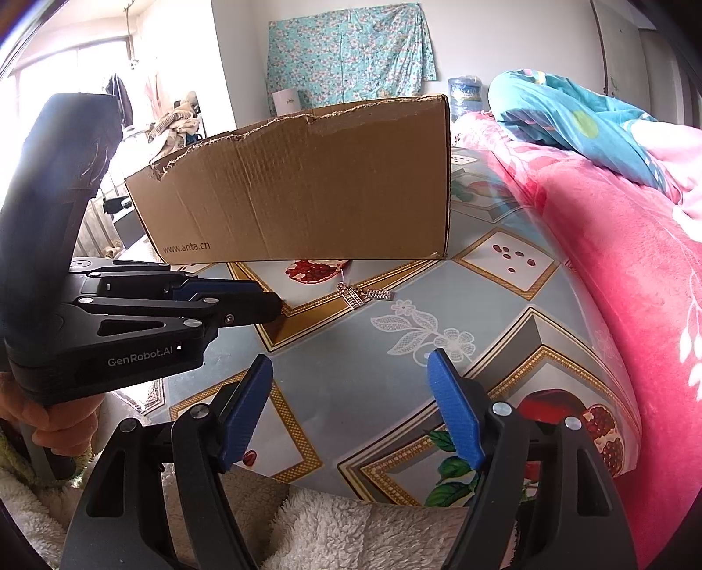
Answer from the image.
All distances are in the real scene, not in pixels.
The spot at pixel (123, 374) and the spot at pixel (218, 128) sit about 2.08 m from each other.
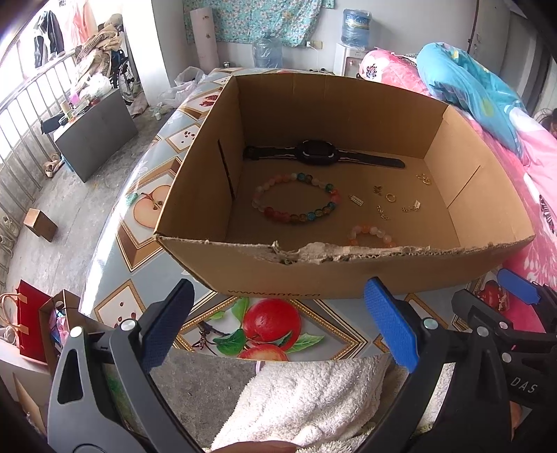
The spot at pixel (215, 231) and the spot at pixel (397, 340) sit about 0.16 m from each other.
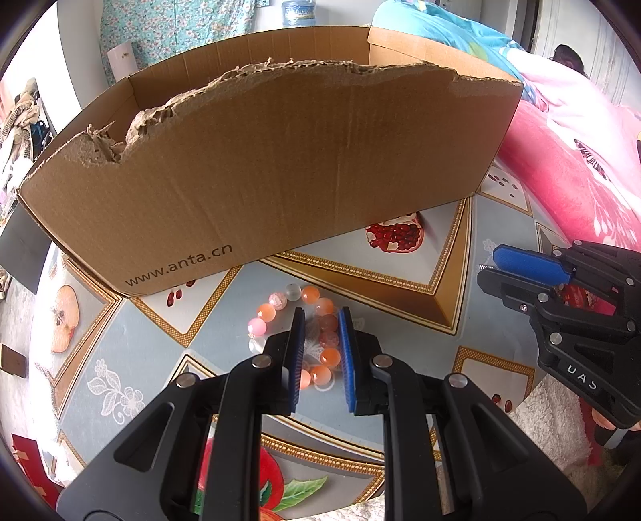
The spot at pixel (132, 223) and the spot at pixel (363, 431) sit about 0.15 m from each other.
